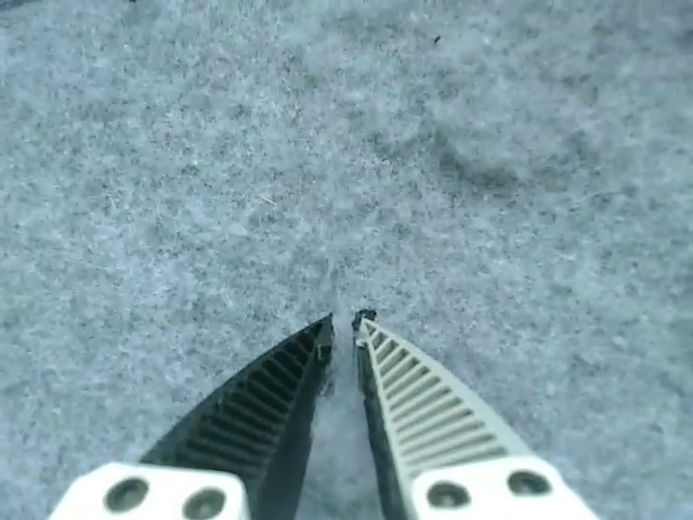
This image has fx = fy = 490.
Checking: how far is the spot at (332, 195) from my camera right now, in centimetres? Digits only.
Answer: 14
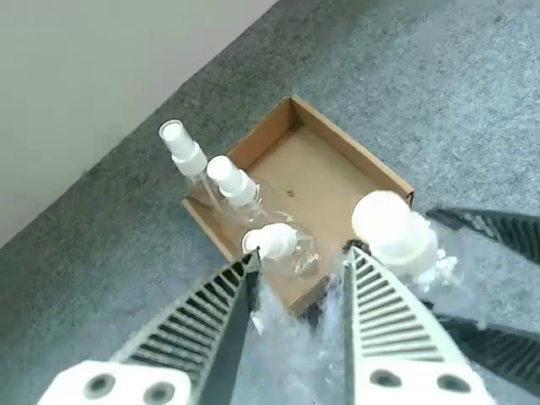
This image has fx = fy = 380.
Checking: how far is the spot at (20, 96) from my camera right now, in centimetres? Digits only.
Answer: 37
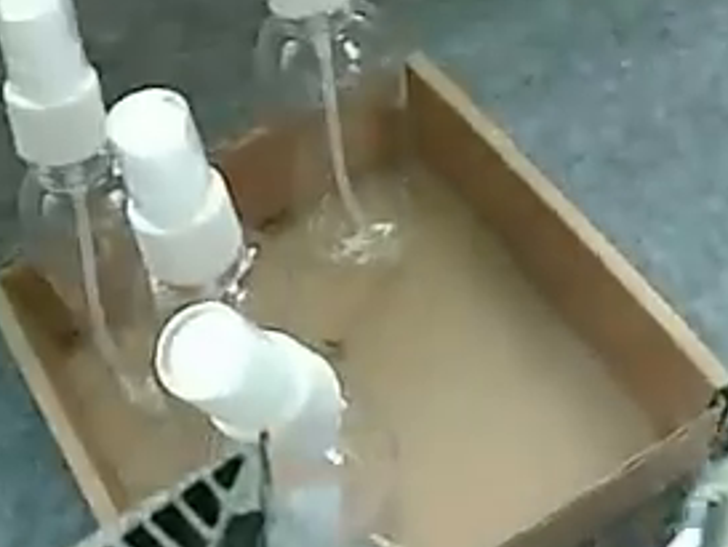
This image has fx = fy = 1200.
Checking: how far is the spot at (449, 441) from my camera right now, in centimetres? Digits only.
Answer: 35
